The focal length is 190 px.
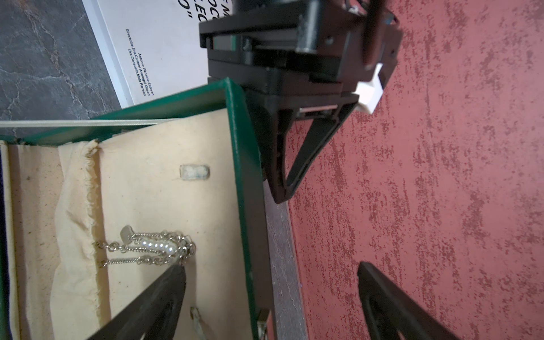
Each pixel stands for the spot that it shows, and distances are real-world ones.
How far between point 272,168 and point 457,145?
32.6 centimetres

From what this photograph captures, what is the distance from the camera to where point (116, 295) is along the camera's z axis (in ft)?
0.444

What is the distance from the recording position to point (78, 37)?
0.197 m

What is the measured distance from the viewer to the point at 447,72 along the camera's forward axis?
0.272m

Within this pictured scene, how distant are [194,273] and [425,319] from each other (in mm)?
109

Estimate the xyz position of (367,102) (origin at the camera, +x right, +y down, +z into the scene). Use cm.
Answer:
(8.1, -4.8, 15.5)

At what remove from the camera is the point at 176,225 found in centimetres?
11.7

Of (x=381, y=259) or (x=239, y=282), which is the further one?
(x=381, y=259)

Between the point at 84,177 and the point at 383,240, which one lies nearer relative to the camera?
the point at 84,177

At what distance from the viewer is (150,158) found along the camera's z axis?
0.395 ft

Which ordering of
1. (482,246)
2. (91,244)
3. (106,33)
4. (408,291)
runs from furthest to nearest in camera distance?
(408,291), (482,246), (106,33), (91,244)

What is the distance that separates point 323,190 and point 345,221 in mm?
76

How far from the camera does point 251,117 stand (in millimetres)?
92

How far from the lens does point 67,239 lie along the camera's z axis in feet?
0.414

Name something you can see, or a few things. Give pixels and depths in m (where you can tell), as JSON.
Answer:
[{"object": "jewelry chain", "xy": [164, 246]}, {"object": "raised lid", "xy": [236, 132], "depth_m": 0.082}]

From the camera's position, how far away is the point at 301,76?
0.080 meters

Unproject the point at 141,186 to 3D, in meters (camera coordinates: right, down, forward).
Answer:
(-0.083, 0.012, 0.124)
